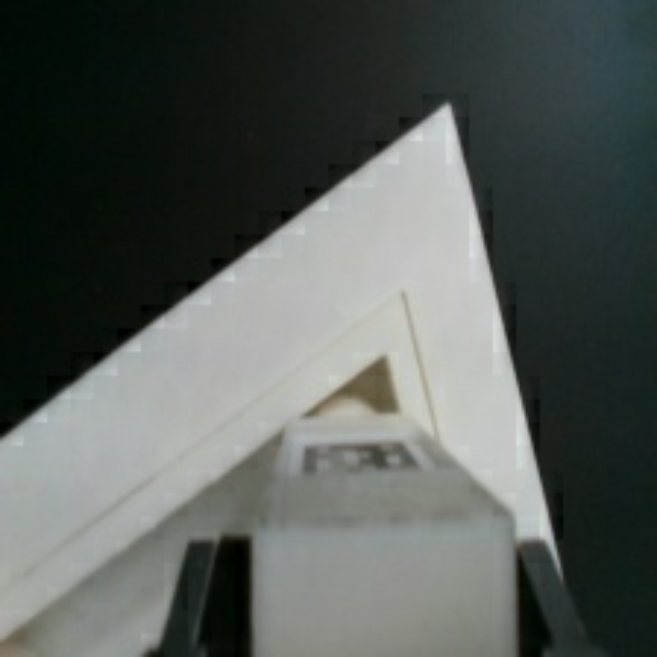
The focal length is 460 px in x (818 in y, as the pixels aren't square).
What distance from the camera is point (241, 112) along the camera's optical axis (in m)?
0.14

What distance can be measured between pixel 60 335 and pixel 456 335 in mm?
122

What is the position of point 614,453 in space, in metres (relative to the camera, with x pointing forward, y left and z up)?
(0.143, -0.087, -0.022)

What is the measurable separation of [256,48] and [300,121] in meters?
0.02

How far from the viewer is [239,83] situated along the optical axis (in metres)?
0.14

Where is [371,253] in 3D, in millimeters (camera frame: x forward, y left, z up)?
(116, -9, 10)

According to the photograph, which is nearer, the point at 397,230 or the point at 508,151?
the point at 397,230

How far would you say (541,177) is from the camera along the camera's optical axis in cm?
14.3

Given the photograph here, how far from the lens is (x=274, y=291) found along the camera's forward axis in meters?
0.12

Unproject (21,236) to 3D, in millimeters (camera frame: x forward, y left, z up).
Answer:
(148, 99, 16)

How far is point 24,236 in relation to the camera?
0.485 feet

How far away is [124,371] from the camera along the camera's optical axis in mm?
119

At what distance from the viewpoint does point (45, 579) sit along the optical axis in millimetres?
120

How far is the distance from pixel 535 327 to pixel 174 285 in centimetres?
11.3

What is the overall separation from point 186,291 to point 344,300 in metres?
0.06

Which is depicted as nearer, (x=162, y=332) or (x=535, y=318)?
(x=162, y=332)

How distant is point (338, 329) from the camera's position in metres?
0.12

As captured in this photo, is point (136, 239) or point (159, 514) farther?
point (136, 239)

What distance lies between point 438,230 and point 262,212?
0.06m

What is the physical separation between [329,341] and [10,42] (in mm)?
119

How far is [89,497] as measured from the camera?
11.9cm
